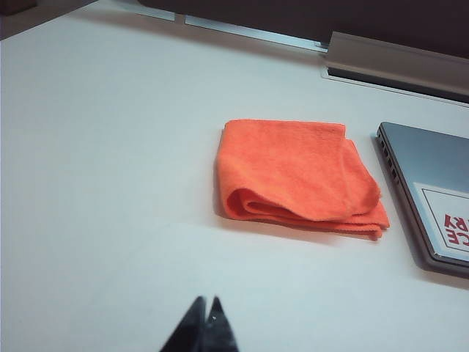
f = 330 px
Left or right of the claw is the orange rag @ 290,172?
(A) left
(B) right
B

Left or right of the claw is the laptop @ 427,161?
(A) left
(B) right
B

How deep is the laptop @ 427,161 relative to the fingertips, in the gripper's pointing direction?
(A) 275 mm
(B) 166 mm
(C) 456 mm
A

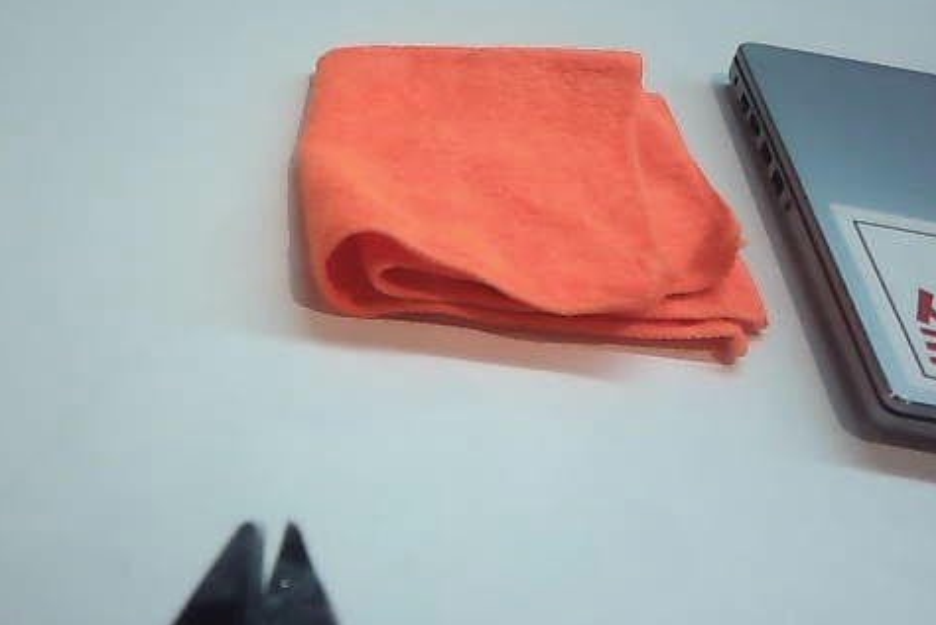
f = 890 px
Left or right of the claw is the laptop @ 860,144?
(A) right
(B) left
A

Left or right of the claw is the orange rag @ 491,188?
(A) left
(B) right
B

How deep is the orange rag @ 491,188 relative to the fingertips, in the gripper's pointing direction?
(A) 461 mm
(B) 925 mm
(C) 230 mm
C

